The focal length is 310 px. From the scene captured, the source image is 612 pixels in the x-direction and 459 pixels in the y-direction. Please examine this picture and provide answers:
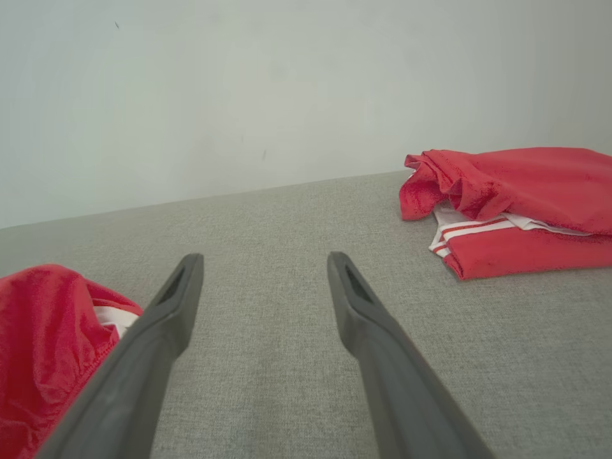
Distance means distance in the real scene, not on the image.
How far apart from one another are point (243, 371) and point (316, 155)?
1.397 ft

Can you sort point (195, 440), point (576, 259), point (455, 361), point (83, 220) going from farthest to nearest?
1. point (83, 220)
2. point (576, 259)
3. point (455, 361)
4. point (195, 440)

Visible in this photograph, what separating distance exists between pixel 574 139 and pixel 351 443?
0.584m

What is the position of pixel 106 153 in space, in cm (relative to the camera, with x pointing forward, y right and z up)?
(55.1, -36.6, 14.0)

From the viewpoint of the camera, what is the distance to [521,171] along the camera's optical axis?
27.0cm

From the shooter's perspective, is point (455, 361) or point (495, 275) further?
point (495, 275)

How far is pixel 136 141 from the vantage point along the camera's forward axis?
1.770 feet

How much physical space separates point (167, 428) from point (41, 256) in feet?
0.882

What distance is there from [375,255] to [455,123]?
36.0 cm

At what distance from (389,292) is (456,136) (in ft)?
1.304

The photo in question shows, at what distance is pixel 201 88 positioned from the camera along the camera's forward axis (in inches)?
19.59

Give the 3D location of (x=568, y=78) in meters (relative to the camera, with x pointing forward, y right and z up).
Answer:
(0.468, 0.365, 0.210)

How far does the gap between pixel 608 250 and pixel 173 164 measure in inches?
22.45

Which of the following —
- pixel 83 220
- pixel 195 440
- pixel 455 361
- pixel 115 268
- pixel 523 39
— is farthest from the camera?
pixel 523 39

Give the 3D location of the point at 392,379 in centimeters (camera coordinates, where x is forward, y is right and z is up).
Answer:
(6.6, 1.8, -3.2)

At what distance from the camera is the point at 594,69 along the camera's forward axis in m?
0.460

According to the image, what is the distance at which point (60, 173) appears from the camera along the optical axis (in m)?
0.571

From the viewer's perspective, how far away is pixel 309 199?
0.357 meters

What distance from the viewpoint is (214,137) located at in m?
0.533

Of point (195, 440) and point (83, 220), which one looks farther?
point (83, 220)

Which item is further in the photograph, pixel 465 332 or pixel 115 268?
pixel 115 268

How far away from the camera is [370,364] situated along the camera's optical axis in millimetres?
73

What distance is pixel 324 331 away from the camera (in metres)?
0.190
